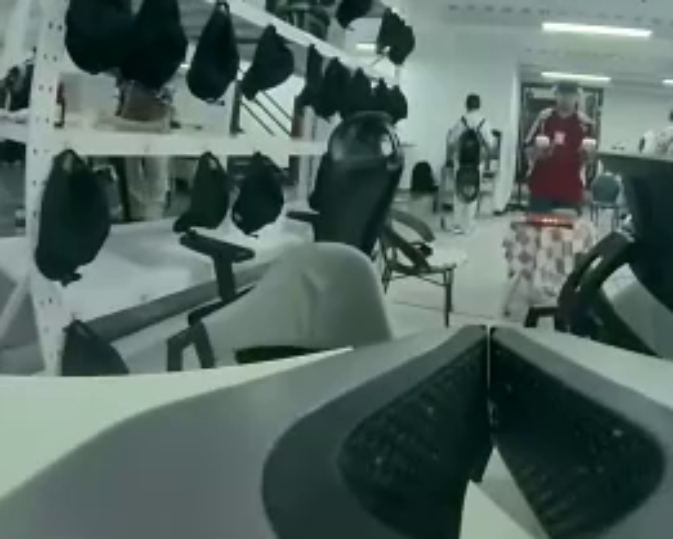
depth check: the point at (339, 344) beyond the point at (560, 156)?
Answer: No.
Tell me if the point at (274, 63) is beyond 0.6 metres from the camera.
Answer: Yes.
Okay, the point at (295, 3) versus the point at (452, 261): which one's closer to the camera?
Answer: The point at (295, 3).
How far back from the lens is the point at (349, 132)?
Answer: Roughly 1.09 metres.
